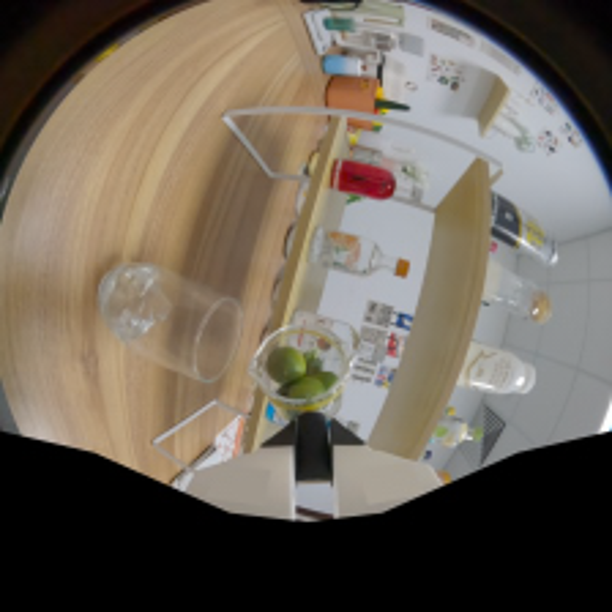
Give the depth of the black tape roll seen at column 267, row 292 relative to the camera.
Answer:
There isn't a black tape roll in this view.
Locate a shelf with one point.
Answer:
column 443, row 299
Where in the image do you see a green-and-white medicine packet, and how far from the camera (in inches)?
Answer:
I can't see the green-and-white medicine packet here.
